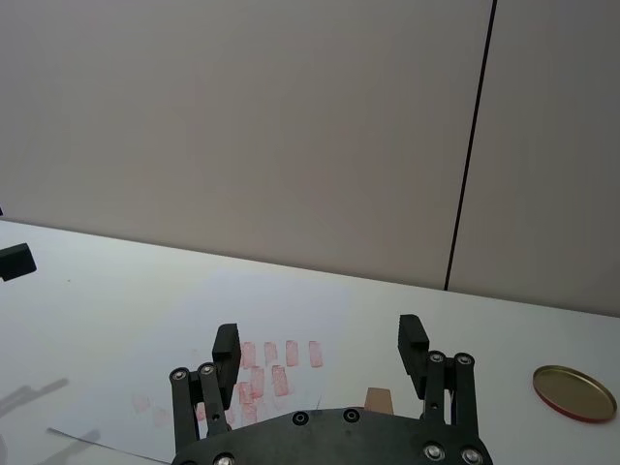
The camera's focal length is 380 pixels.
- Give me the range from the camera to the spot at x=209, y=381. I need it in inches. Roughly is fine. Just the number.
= 5
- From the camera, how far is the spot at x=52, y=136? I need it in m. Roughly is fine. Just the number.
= 0.60
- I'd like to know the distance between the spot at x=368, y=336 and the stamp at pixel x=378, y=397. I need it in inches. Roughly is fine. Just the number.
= 5
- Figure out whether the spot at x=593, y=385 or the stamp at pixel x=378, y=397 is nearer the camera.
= stamp at pixel x=378, y=397
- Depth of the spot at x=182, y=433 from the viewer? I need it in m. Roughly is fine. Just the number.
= 0.11
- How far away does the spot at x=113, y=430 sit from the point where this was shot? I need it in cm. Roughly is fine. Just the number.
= 32
